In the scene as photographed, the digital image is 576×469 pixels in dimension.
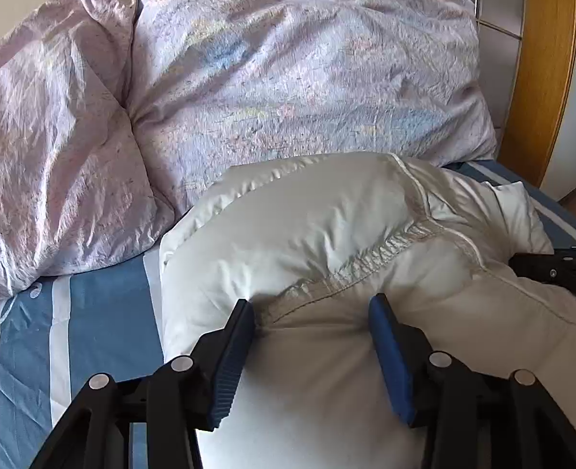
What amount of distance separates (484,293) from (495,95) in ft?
4.704

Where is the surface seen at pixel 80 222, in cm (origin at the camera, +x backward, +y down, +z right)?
(-25.0, -1.2, -21.4)

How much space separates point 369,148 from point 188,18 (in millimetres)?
263

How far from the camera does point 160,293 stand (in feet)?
0.876

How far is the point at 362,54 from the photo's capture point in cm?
29.6

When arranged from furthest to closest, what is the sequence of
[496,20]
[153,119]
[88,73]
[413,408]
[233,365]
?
[496,20], [153,119], [88,73], [233,365], [413,408]

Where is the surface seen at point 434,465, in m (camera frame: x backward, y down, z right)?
(-0.039, 0.045, 0.027)

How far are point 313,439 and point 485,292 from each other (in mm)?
93

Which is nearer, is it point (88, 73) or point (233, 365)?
point (233, 365)

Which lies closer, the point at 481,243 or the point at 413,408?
the point at 413,408

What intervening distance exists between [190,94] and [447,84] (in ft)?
1.162

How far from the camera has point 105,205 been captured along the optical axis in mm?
262

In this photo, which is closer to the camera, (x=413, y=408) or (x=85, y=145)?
(x=413, y=408)

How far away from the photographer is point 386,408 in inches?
3.36

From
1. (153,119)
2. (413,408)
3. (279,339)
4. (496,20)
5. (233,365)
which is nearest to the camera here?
(413,408)

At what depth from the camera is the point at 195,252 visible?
0.147 meters

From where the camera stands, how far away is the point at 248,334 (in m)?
0.108

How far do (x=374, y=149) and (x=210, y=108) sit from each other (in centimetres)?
20.0

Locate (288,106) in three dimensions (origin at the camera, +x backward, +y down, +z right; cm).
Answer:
(-29.9, -13.7, -0.2)

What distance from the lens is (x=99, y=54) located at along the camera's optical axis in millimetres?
237

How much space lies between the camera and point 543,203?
0.355 m

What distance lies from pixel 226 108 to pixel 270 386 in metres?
0.284

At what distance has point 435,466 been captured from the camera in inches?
1.53
